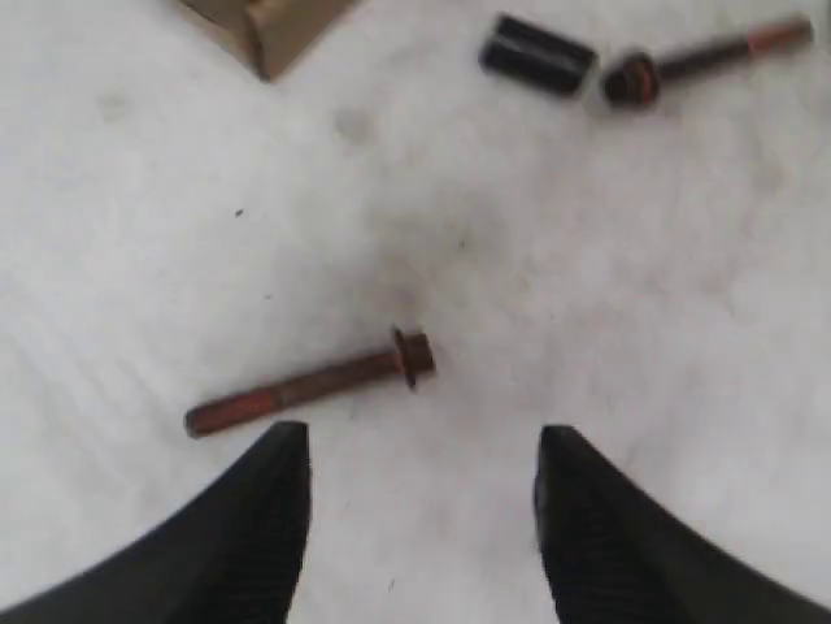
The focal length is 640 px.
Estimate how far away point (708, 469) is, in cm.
19.8
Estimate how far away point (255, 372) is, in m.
0.196
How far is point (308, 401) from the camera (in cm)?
19.3
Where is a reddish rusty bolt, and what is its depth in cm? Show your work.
Position in the image: (408, 360)
Edge pixels: (200, 405), (430, 352)
Size in pixels = sqrt((430 - 200)^2 + (405 - 352)^2) = 236 px
True size: about 7.1 cm
Depth = focal length * true size / size in pixels = 640 * 7.1 / 236 = 19.3 cm
